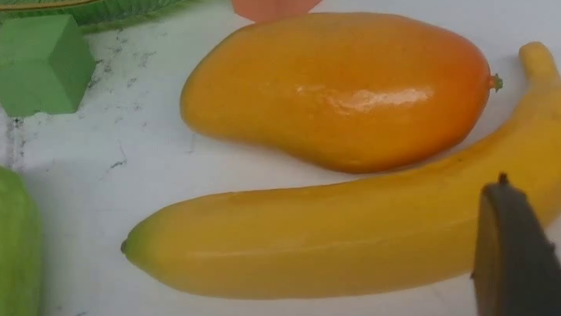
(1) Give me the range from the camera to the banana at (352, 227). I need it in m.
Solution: approx. 0.227 meters
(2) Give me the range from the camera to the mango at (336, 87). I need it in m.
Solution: approx. 0.257 meters
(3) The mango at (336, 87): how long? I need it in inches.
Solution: approx. 4.3 inches
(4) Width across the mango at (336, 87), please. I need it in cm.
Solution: approx. 6.5 centimeters
